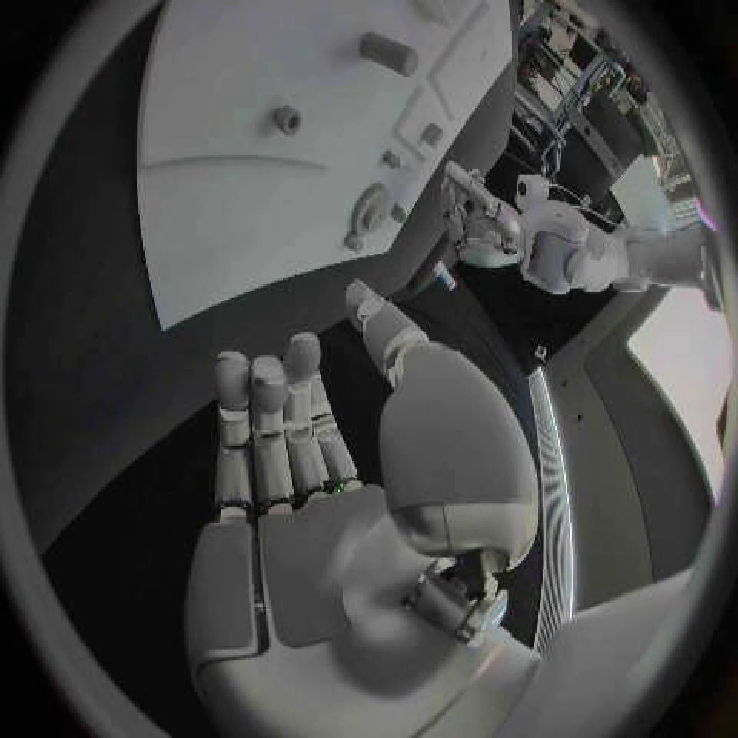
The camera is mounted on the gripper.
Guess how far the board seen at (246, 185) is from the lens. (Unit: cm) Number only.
10.9
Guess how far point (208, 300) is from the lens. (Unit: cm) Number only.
15.0
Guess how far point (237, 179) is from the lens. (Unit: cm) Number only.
10.0
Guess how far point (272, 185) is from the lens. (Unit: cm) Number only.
12.5
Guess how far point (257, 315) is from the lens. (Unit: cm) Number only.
23.6
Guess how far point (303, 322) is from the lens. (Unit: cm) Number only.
34.9
